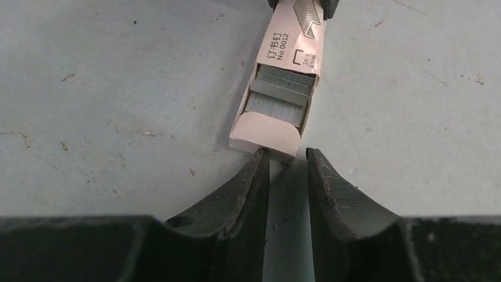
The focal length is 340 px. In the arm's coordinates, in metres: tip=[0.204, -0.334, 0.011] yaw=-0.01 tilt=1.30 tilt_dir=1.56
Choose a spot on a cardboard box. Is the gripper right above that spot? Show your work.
Cardboard box: pixel (293, 42)
Where the gripper would land: (287, 155)
Offset right in the image ≈ 0.003 m
Offset up in the image ≈ 0.048 m
Image right, in the arm's axes = (cos(yaw), sin(yaw)) = (cos(-0.01), sin(-0.01)) = (1.000, -0.010)
Image up, in the arm's axes = (-sin(yaw), cos(yaw)) = (0.010, 1.000)
Move = offset right × image right + offset up × image up = 0.003 × (1.000, -0.010) + 0.048 × (0.010, 1.000) = (0.003, 0.048) m
Goal = tip + move = (0.204, -0.334) + (0.003, 0.048) = (0.207, -0.286) m
Distance to move = √(0.003² + 0.048²) = 0.048 m
Lined up (within 0.02 m)? 0.048 ≥ 0.02, so no
